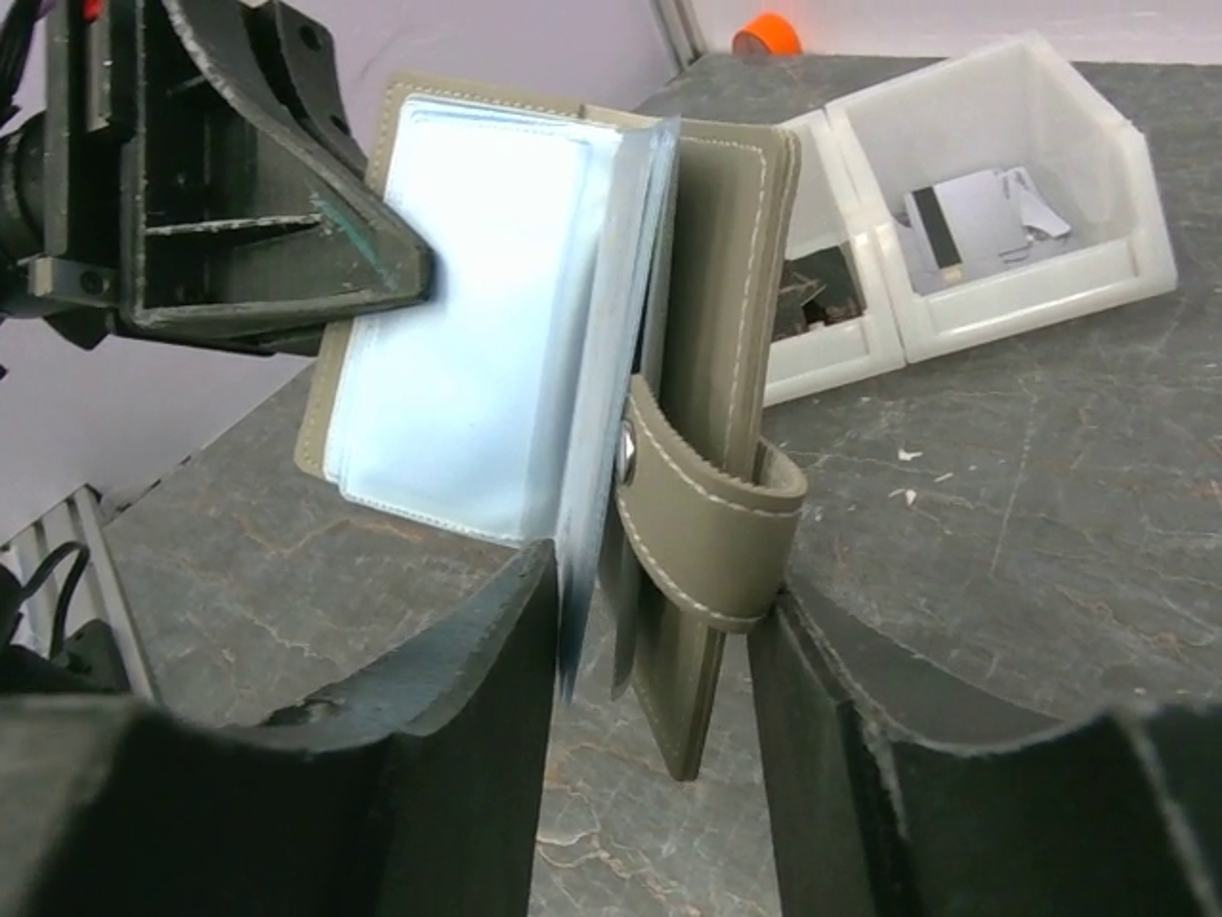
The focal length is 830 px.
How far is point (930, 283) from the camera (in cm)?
44.6
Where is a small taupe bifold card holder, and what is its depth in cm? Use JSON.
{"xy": [701, 524], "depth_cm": 10.6}
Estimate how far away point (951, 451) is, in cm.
38.1
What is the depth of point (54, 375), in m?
0.654
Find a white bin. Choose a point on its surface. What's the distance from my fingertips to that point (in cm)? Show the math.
Where the fingertips would meet: at (651, 554), depth ≈ 15.0 cm
White bin: at (999, 109), depth ≈ 47.4 cm
Ahead = object depth - fingertip depth = 47.4 - 15.0 = 32.4 cm
Right of the fingertips ≈ 19.8 cm
Down from the fingertips ≈ -22.0 cm
Distance = √(ahead² + right² + down²) = √(32.4² + 19.8² + (-22.0)²) = 43.9 cm
